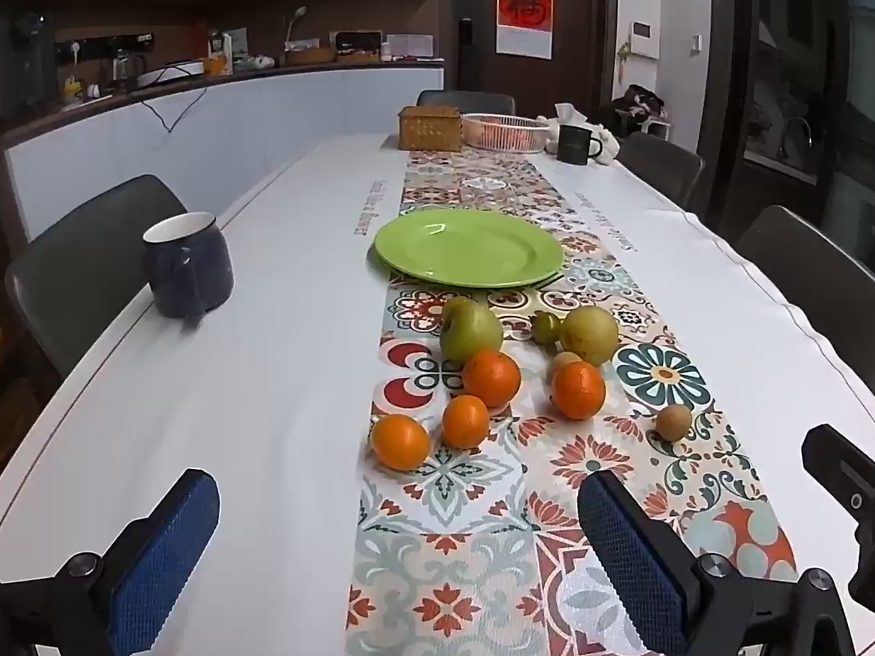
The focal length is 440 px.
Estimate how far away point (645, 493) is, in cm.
23.4
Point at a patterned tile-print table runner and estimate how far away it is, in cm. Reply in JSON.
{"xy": [453, 613], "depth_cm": 18.5}
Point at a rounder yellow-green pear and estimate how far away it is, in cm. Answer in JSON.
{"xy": [589, 333], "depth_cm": 31.0}
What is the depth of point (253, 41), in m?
1.859
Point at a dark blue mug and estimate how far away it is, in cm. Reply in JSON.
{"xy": [188, 275], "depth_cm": 34.7}
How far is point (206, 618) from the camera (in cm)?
17.7
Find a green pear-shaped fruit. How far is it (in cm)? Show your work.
Pixel: (469, 329)
Edges: (439, 340), (495, 315)
Apparent size = √((495 - 439)² + (340 - 315)²) = 61 px
Physical size ≈ 4.5 cm
Distance from the camera = focal length · physical size / apparent size = 440 · 4.5 / 61 = 32.5 cm
